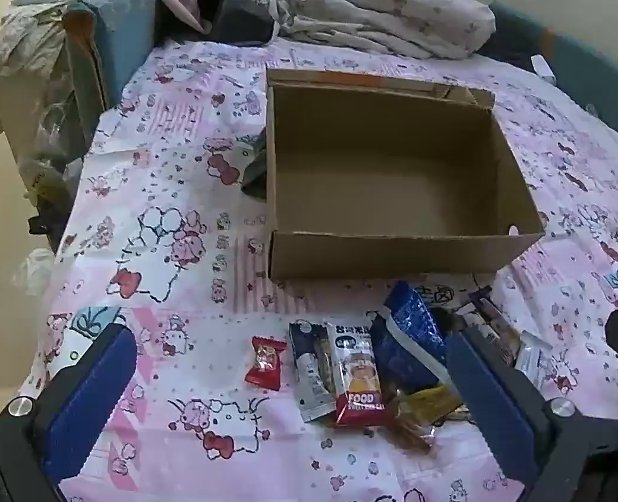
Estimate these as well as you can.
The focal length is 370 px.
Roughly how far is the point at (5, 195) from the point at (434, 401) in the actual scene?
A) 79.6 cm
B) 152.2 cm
B) 152.2 cm
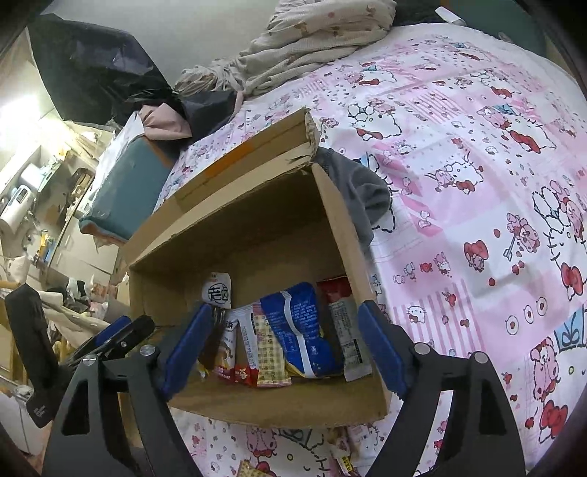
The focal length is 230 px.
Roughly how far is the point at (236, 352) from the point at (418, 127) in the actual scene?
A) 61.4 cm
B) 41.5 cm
B) 41.5 cm
